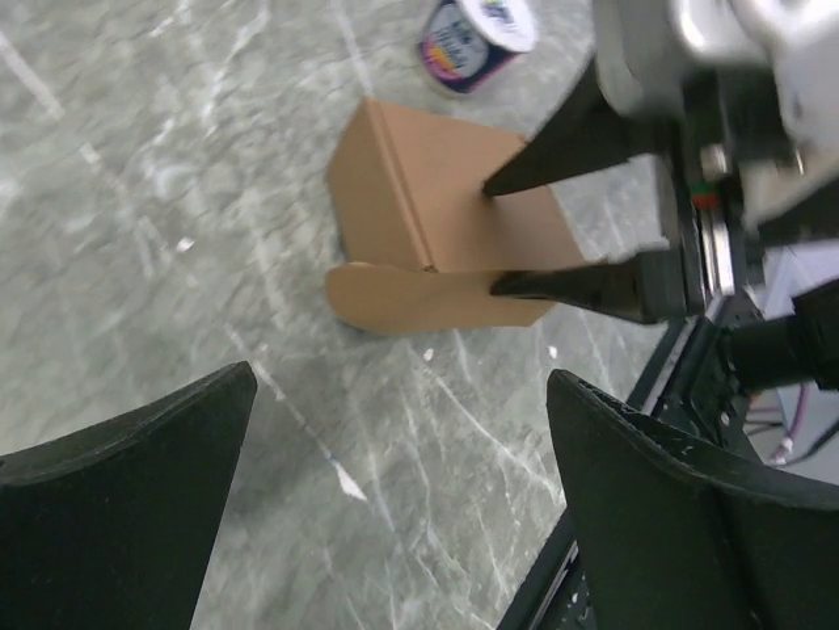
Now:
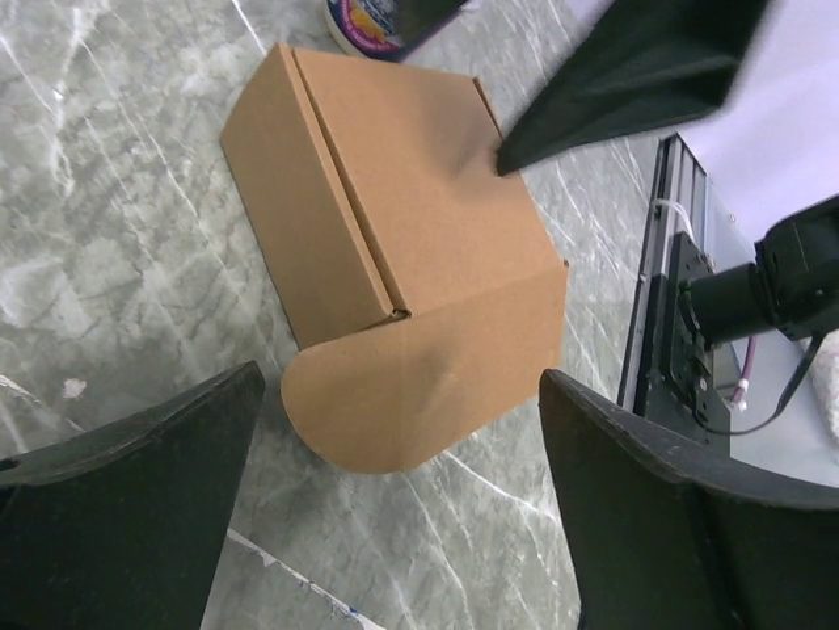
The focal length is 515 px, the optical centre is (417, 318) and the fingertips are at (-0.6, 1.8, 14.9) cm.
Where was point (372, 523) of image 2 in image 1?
[363, 405]
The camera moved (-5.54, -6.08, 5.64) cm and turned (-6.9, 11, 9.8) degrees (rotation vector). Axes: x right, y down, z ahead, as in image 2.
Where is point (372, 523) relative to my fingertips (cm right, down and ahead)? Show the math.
Same point in image 1: (363, 405)
Lens distortion: small
Corrected for the turn = (363, 405) rotated by (6.9, -11, -9.8) degrees = (273, 361)
Parallax in y = 361 - 523 = -162 px
Pixels from centre = 361 - 318 = 43 px
Depth = (focal length * move down - pixels from centre * move ahead) / parallax = (515 * (-6.08) - 43 * 5.64) / (-162) = (-3131.2 - 242.52) / (-162) = -3373.72 / (-162) = 20.8 cm
Right of the camera = (x - centre x) * depth / focal length = (372 - 417) * 20.8 / 515 = -1.8 cm
Down from the camera = (y - centre y) * depth / focal length = (523 - 318) * 20.8 / 515 = 8.3 cm
Offset = (right, down, depth) - fingertips = (-1.8, 8.3, 20.8) - (-0.6, 1.8, 14.9) = (-1.2, 6.5, 5.9) cm
Would closing now pinch that exact spot? no
